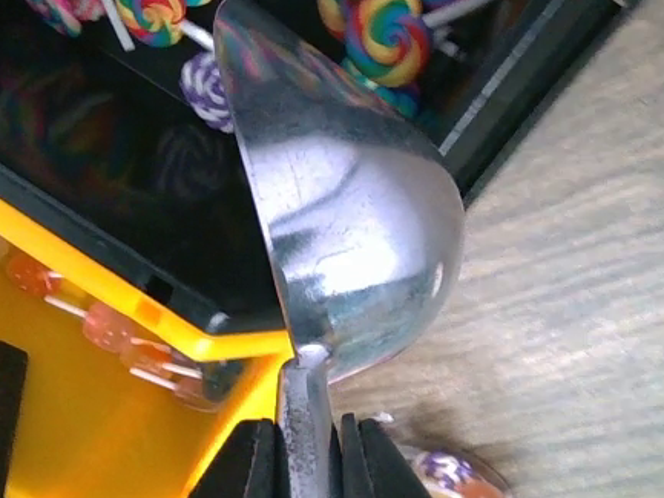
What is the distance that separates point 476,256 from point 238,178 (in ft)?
0.27

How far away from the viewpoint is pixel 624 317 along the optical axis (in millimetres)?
200

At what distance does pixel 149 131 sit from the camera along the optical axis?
0.18 metres

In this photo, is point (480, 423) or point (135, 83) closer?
point (135, 83)

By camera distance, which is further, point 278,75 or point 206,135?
point 206,135

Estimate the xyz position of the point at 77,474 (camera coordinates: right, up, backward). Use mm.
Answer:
(-92, -82, -212)

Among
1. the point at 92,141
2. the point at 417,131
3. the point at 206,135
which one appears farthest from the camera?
the point at 206,135

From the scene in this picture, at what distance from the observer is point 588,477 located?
0.769 feet

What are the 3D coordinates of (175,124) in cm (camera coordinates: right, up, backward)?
(-5.0, 4.0, -18.9)

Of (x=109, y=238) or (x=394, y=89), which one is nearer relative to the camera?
(x=109, y=238)

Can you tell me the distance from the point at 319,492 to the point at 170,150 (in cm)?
12.5

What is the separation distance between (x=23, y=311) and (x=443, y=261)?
20.6 cm

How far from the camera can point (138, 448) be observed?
0.23 meters

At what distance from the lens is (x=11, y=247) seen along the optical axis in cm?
24.9

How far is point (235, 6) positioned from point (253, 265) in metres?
0.07

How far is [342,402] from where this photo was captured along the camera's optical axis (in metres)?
0.25

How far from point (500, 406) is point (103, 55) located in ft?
0.62

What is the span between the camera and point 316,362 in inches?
3.87

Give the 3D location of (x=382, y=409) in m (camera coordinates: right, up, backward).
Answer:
(0.020, -0.065, -0.245)

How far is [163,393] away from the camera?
256mm

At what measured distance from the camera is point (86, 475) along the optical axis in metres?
0.21

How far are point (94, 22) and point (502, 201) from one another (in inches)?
5.71

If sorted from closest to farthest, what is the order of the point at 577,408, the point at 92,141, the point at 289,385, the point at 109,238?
1. the point at 289,385
2. the point at 109,238
3. the point at 92,141
4. the point at 577,408
